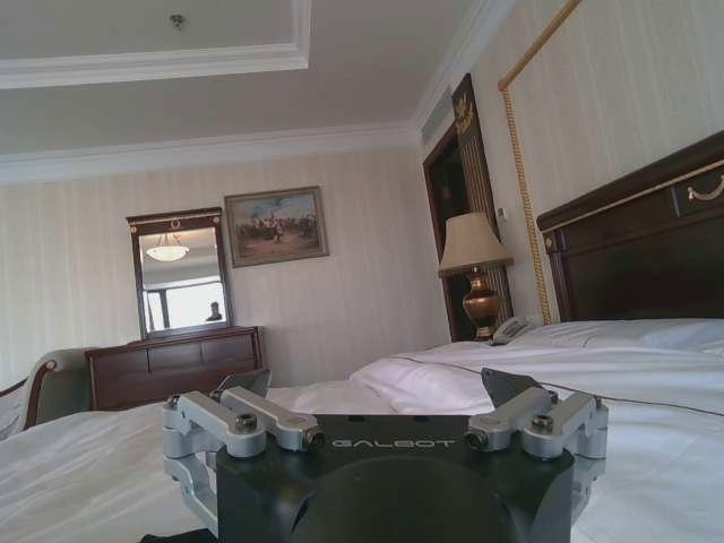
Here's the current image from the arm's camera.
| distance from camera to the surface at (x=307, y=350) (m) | 3.5 |
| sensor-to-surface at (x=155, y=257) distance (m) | 3.4 |
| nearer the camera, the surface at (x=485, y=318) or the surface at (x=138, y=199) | surface at (x=485, y=318) |
